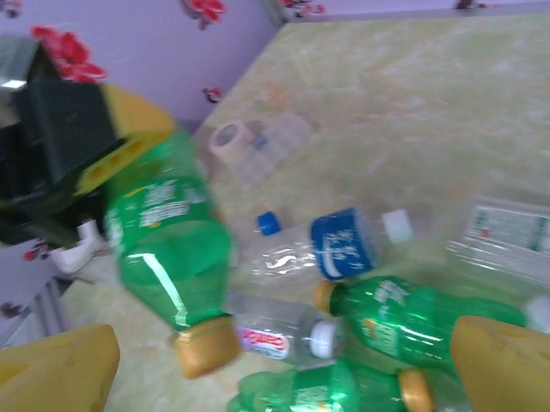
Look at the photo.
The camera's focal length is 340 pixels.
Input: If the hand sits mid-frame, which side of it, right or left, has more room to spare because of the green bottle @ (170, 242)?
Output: right
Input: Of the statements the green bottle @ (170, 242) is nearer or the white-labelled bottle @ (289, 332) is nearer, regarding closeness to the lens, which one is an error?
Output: the white-labelled bottle is nearer
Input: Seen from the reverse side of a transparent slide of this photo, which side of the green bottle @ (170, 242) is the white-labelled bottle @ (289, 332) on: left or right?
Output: left
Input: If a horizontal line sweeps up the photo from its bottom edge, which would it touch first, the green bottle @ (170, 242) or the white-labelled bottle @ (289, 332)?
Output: the white-labelled bottle
